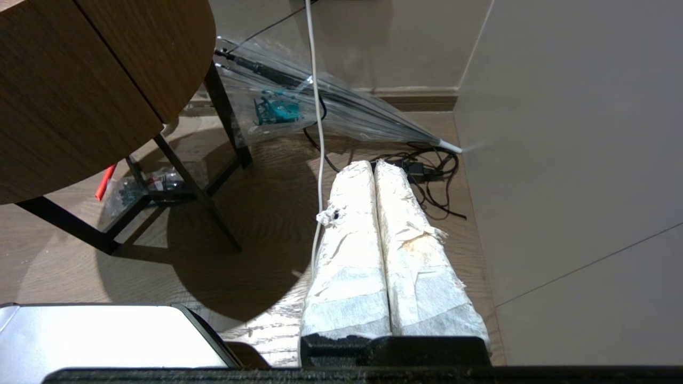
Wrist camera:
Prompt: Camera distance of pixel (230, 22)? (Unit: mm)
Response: About 707 millimetres

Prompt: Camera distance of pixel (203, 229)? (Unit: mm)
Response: About 802 millimetres

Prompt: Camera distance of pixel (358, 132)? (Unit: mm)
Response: About 848 millimetres

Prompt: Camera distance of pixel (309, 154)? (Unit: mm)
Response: About 922 millimetres

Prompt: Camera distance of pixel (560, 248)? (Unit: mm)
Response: About 452 millimetres

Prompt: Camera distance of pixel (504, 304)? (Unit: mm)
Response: About 635 millimetres

